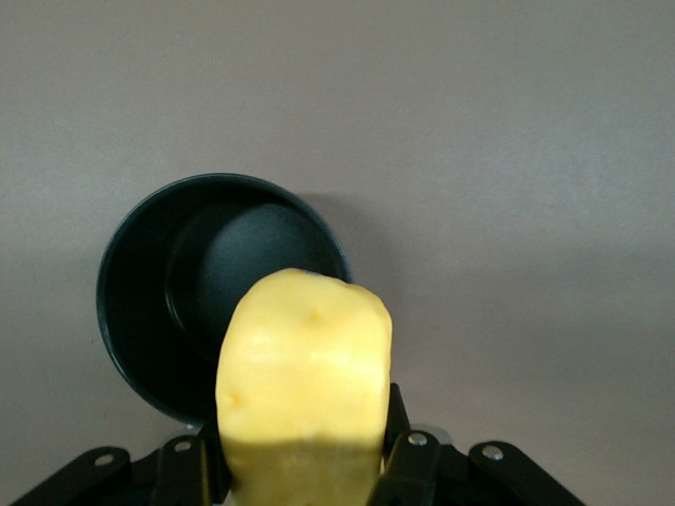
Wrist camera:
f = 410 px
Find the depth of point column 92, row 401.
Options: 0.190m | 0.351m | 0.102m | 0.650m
0.351m
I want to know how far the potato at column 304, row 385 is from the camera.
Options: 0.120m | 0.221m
0.120m
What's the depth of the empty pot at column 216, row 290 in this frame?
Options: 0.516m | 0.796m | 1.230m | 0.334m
0.334m
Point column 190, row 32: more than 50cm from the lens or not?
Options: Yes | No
No
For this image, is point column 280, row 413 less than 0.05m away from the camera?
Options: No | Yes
No
